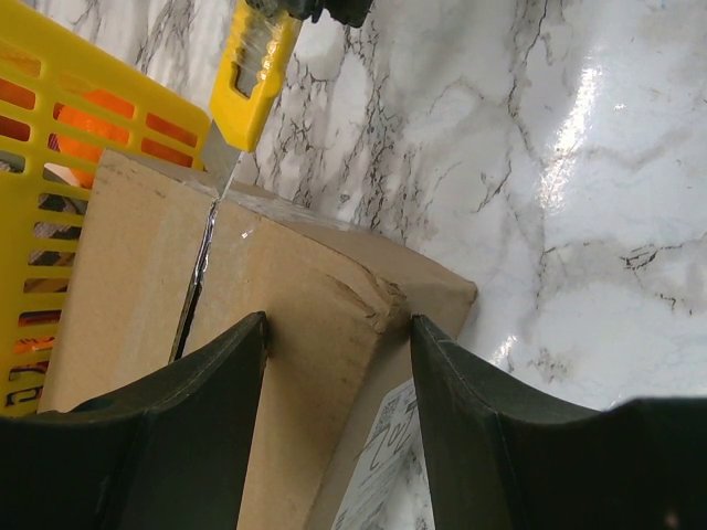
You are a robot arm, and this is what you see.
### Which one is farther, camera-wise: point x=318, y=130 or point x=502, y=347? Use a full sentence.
Of point x=318, y=130 and point x=502, y=347, the one farther from the camera is point x=318, y=130.

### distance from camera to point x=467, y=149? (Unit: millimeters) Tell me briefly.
The depth at point x=467, y=149 is 220 mm.

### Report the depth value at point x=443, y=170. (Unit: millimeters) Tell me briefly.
Point x=443, y=170 has a depth from the camera of 226 mm.

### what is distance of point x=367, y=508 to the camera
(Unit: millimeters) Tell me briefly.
Point x=367, y=508 sits 207 mm from the camera.

